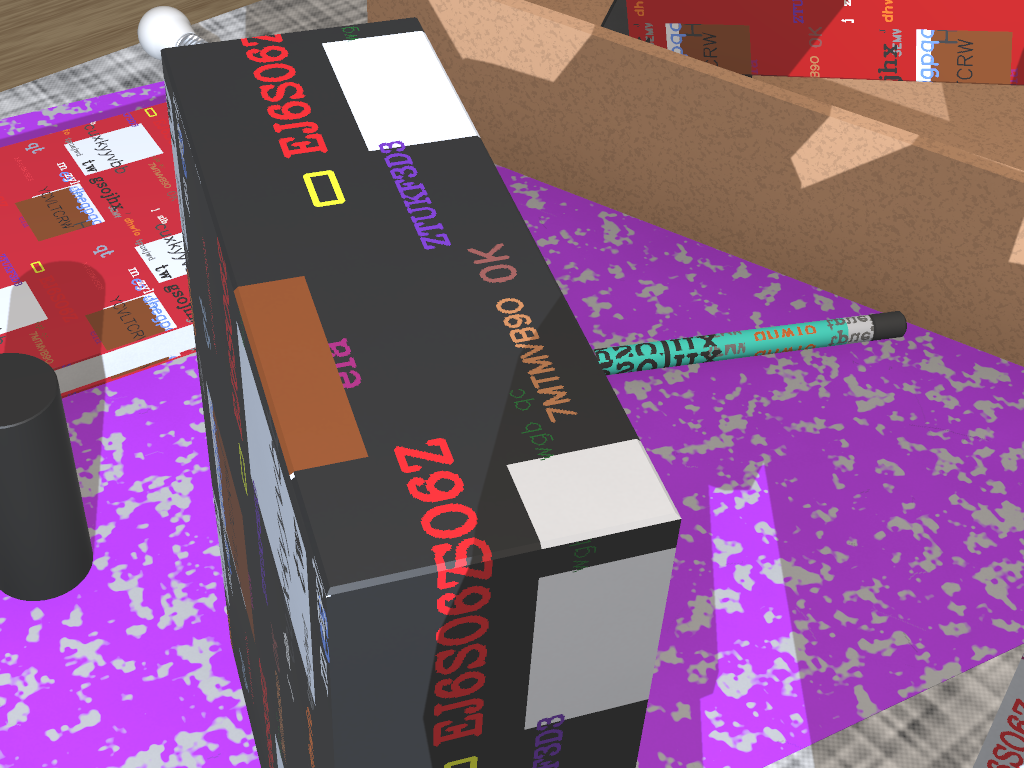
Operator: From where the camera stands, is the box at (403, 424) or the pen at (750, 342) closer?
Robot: the box
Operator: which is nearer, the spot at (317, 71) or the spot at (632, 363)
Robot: the spot at (317, 71)
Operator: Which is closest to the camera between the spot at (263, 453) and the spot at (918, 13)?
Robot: the spot at (263, 453)
